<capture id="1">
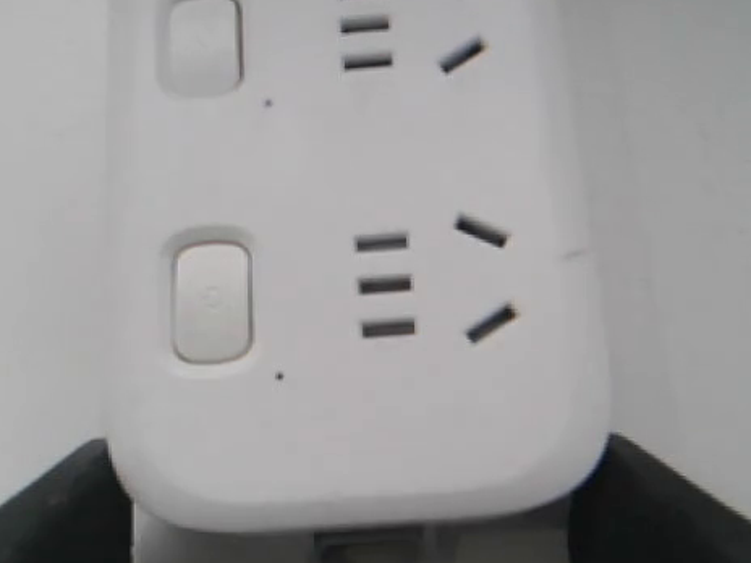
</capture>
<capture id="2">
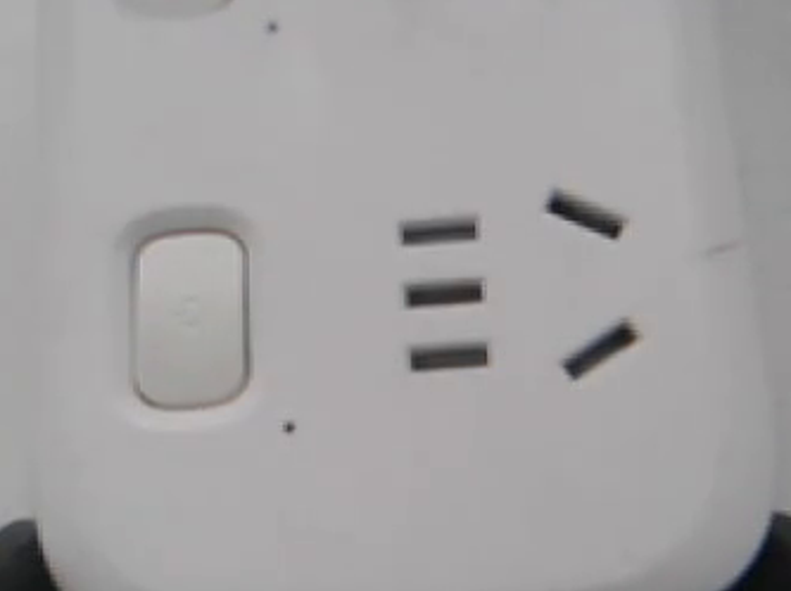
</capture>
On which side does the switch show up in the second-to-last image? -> left
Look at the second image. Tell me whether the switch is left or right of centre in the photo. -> left
